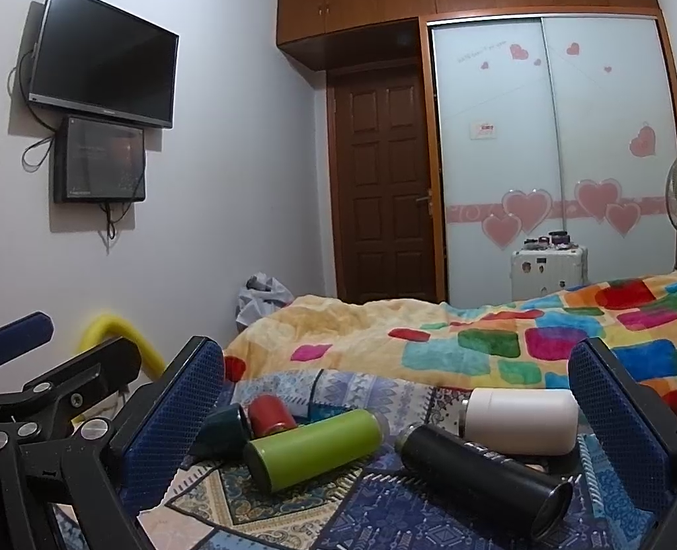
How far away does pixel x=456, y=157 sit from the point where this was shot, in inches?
about 87.5 inches

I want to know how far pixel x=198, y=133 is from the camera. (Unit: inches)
about 73.4 inches

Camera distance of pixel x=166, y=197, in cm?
about 169.0 centimeters

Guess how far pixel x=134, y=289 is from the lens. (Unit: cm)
about 151.7 centimeters

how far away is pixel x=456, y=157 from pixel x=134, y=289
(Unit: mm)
about 1825 millimeters

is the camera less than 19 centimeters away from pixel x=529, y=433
no

